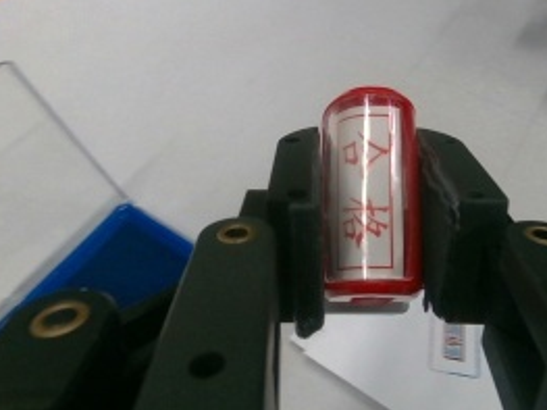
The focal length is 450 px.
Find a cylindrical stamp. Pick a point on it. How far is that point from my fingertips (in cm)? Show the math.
Where the fingertips would meet: at (354, 190), depth ≈ 10.8 cm
Cylindrical stamp: at (367, 196), depth ≈ 10.1 cm
Ahead = object depth - fingertip depth = 10.1 - 10.8 = -0.7 cm
Right of the fingertips ≈ 0.2 cm
Down from the fingertips ≈ 0.2 cm
Straight-line distance = sqrt(ahead^2 + right^2 + down^2) = sqrt((-0.7)^2 + 0.2^2 + 0.2^2) = 0.8 cm
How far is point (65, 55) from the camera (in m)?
0.311
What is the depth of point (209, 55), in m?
0.322
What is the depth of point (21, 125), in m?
0.277
